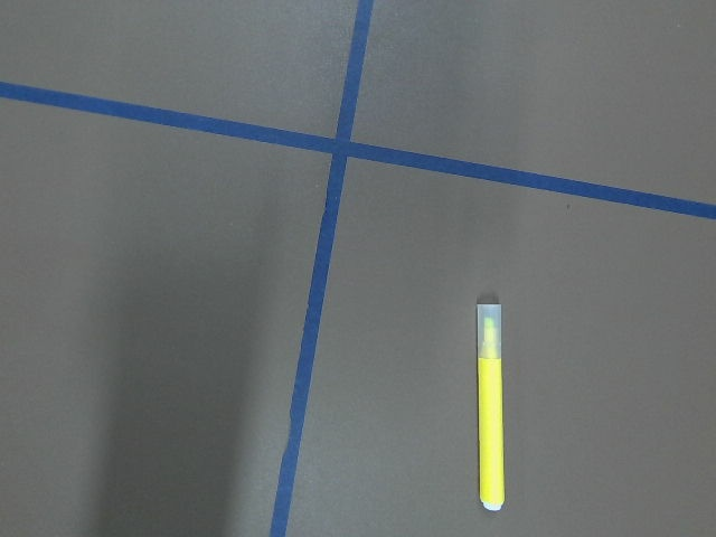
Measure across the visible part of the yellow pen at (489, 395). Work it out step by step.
Real span ≈ 13.7 cm
Endpoints: (488, 304), (492, 510)
Span in the image = √((492 − 488)² + (510 − 304)²) = 206 px
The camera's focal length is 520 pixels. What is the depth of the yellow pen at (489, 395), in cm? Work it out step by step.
Distance = focal length × real span ÷ span in the image = 520 × 13.7 ÷ 206 = 34.6 cm
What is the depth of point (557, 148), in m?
0.358
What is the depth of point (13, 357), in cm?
33.1
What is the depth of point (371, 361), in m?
0.346
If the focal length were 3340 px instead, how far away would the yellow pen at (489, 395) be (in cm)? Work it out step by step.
Distance = focal length × real span ÷ span in the image = 3340 × 13.7 ÷ 206 = 222.1 cm
